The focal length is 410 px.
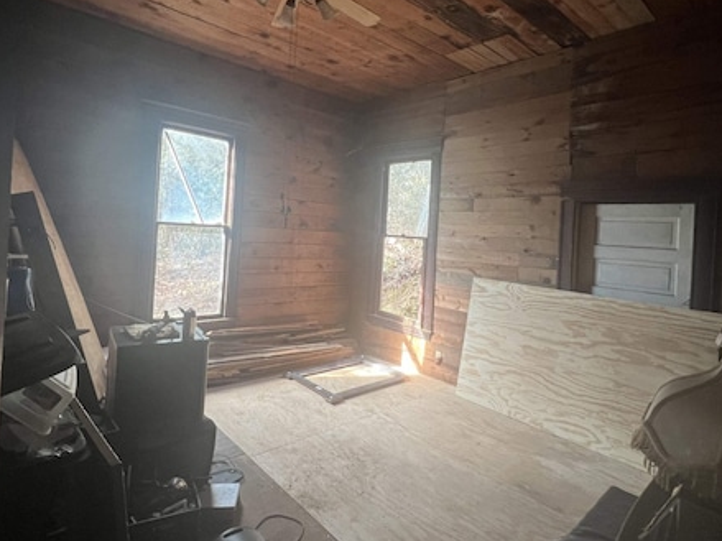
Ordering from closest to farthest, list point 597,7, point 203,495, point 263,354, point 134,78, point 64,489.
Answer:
point 64,489
point 203,495
point 597,7
point 134,78
point 263,354

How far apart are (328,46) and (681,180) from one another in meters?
2.76

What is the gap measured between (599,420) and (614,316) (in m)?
0.68

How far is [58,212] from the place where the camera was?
9.60 feet

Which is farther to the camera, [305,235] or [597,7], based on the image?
[305,235]

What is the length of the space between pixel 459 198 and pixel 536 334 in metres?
1.42

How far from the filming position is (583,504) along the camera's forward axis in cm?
233

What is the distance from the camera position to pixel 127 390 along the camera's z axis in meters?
2.10

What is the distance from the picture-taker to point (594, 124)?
10.0 feet

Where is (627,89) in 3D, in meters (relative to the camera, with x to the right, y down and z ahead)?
(1.92, -1.32, 2.90)

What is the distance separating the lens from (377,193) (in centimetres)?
463

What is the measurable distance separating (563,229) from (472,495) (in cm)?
202

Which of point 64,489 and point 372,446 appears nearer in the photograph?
point 64,489

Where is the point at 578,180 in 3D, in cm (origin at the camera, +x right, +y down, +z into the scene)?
(167, -71, 316)

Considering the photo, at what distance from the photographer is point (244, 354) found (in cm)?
391

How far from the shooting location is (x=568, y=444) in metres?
2.92

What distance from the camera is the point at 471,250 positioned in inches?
151

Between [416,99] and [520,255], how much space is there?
1970mm

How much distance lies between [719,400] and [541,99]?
303 cm

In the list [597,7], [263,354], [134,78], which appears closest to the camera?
[597,7]

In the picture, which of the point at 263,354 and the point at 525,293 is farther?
the point at 263,354

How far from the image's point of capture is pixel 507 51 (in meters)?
3.26

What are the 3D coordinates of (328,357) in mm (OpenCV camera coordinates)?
(-355, 889, 4452)
